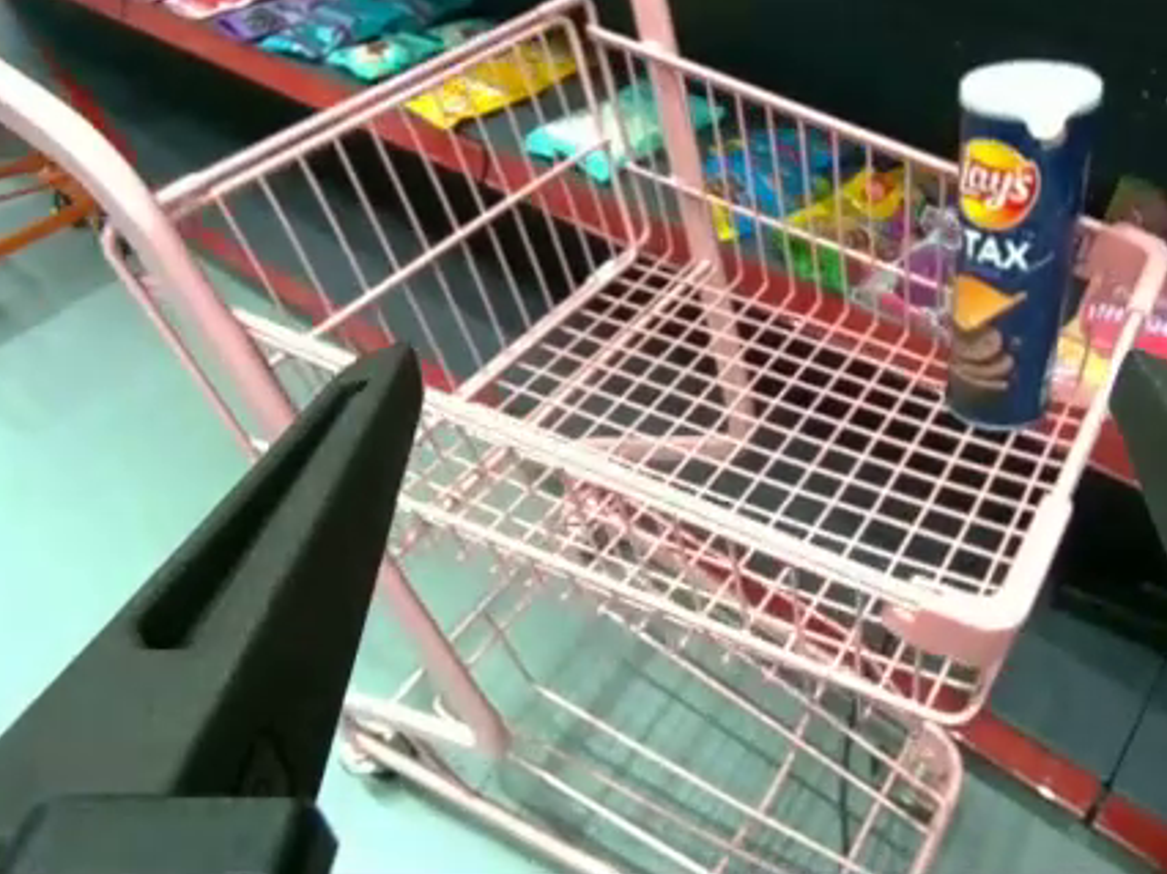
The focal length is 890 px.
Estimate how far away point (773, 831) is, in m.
0.90
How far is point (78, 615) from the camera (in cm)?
125.2
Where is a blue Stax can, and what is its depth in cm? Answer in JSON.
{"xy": [1031, 100], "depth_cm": 43.7}
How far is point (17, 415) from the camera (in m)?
1.53
